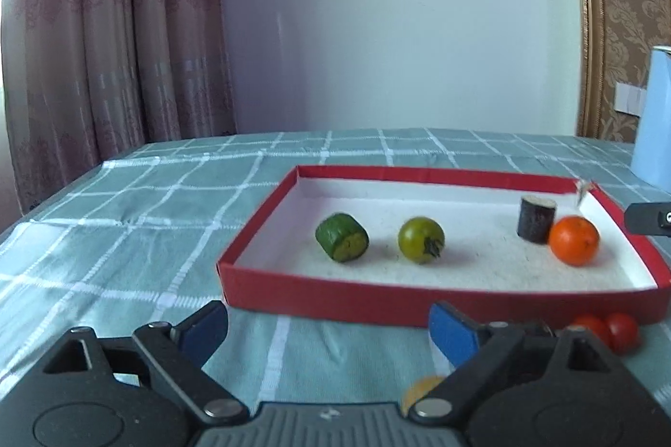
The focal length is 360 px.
A list of the two items meant to run from left to right was accidentally written right to left. Which item heads that mistaken list, the dark cut cylinder @ (536, 219) or the green round fruit @ (420, 239)? -> The dark cut cylinder.
To carry something from the green round fruit @ (420, 239) over to the dark cut cylinder @ (536, 219), which direction in the camera image does the arm travel, right or left? -> Right.
